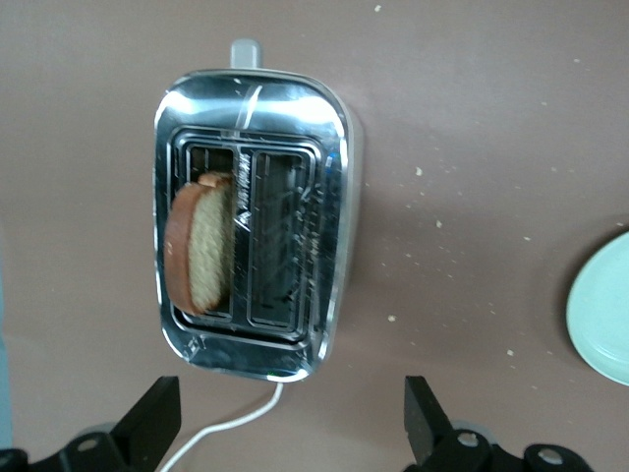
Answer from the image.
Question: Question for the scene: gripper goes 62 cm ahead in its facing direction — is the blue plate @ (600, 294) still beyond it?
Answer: No.

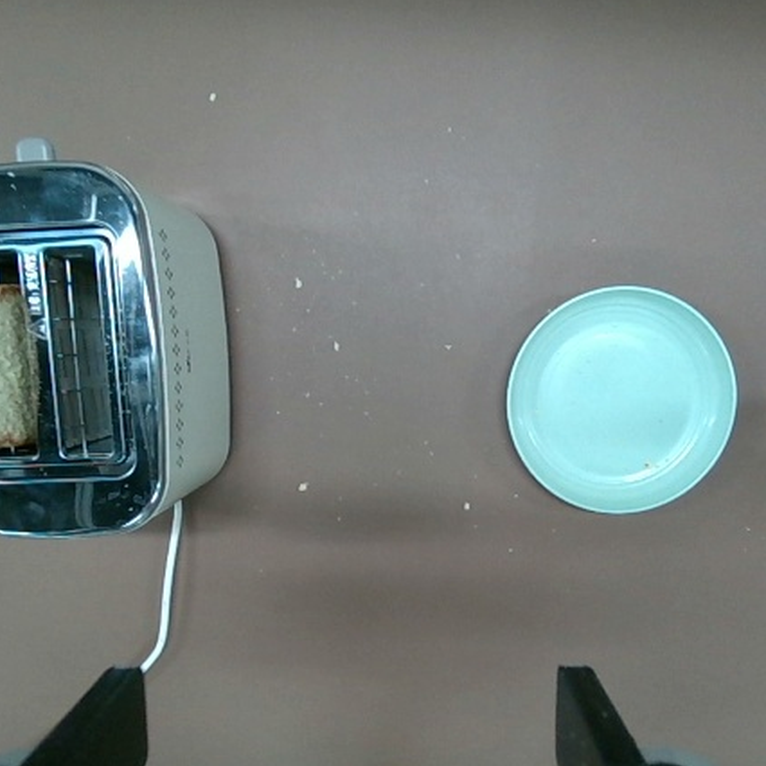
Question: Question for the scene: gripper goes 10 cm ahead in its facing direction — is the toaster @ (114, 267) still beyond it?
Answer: Yes.

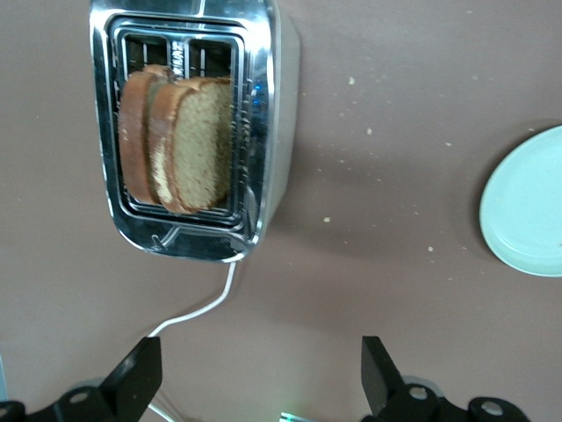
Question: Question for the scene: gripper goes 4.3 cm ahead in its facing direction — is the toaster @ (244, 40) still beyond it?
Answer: Yes.

